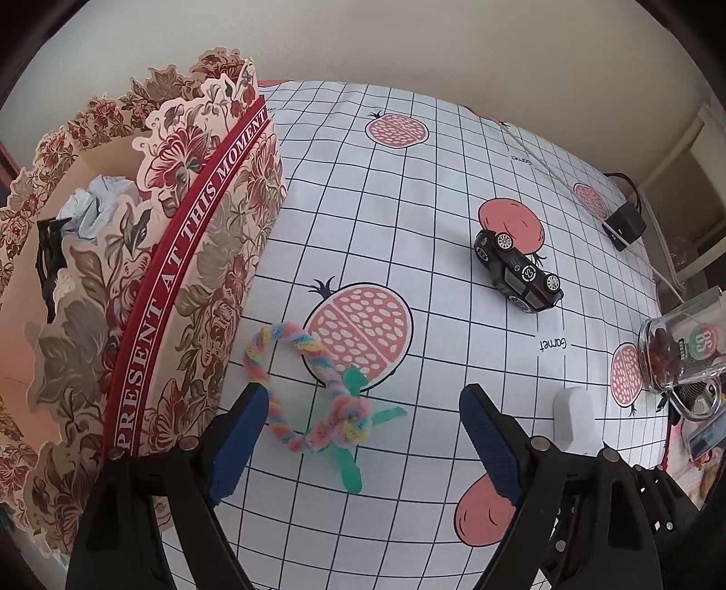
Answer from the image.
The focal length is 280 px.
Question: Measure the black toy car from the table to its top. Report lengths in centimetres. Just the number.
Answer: 3.2

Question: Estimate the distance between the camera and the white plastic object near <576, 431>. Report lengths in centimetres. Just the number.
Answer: 14.9

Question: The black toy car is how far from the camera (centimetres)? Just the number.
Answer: 15.6

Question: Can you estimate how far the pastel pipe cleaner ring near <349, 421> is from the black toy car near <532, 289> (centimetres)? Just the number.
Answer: 13.8

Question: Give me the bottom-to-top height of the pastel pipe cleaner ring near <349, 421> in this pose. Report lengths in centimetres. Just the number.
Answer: 4.1

